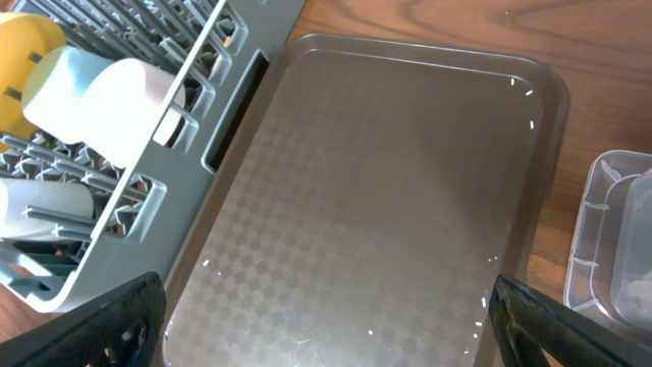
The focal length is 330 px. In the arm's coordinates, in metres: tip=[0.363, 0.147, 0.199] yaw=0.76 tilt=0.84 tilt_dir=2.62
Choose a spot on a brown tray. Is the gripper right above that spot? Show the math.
Brown tray: pixel (388, 163)
Where the gripper would land: (399, 308)
Gap right in the image ≈ 0.000 m
Gap up in the image ≈ 0.131 m
Image right, in the arm's axes = (cos(yaw), sin(yaw)) = (cos(0.76), sin(0.76)) = (0.725, 0.689)
Image up, in the arm's axes = (-sin(yaw), cos(yaw)) = (-0.689, 0.725)
Move = gap right × image right + gap up × image up = 0.000 × (0.725, 0.689) + 0.131 × (-0.689, 0.725) = (-0.090, 0.095) m
New position = tip + move = (0.363, 0.147) + (-0.090, 0.095) = (0.273, 0.242) m
Distance to move = √((-0.090)² + 0.095²) = 0.131 m
Lined up (within 0.02 m)? 0.131 ≥ 0.02, so no
